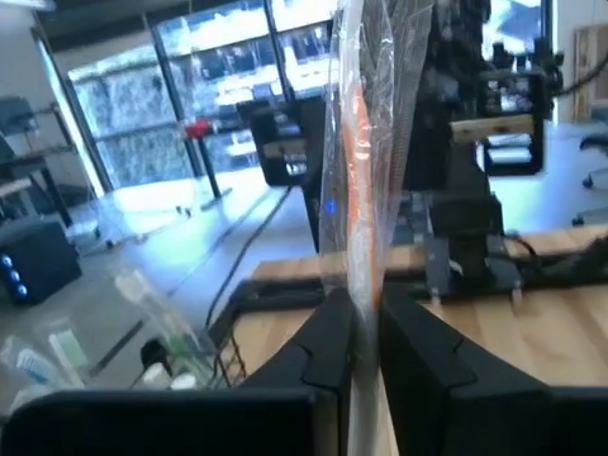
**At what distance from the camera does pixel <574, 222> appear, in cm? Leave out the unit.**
228.2

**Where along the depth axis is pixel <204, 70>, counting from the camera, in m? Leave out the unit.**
4.570

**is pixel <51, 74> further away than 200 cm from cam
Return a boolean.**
true

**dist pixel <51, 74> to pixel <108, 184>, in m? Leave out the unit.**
1.379

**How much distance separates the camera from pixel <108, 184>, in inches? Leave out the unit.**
210.3

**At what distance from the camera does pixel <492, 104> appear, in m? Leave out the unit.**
0.223

